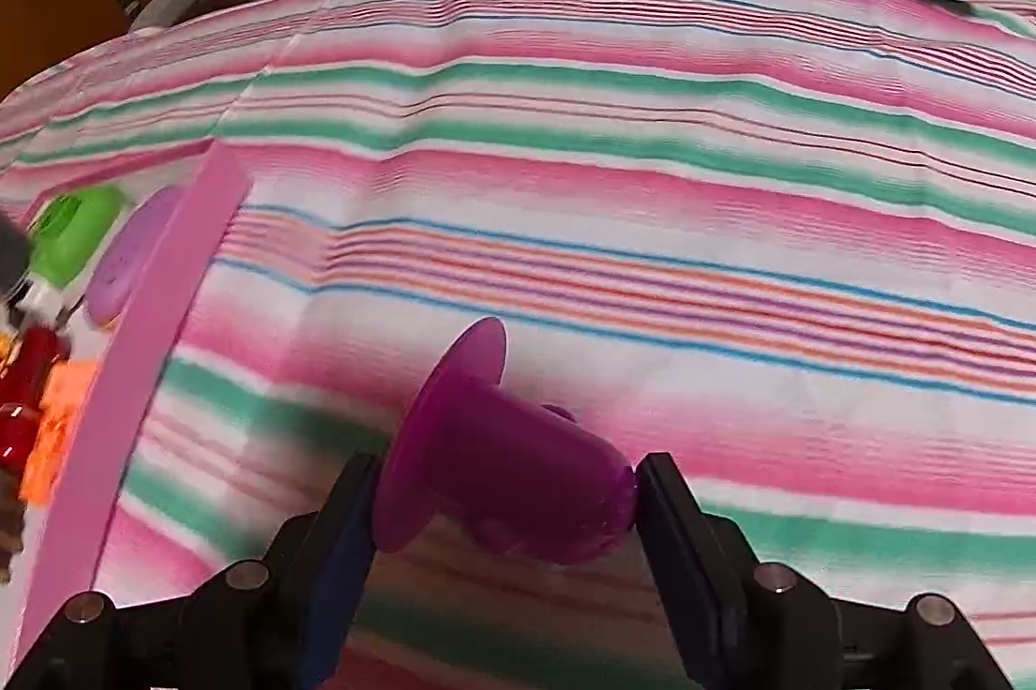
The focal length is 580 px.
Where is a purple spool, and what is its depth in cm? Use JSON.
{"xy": [503, 482], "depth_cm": 10.6}
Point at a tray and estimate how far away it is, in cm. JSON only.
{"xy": [148, 333], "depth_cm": 19.3}
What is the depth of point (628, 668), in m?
0.12
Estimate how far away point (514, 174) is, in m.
0.22
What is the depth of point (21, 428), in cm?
17.8
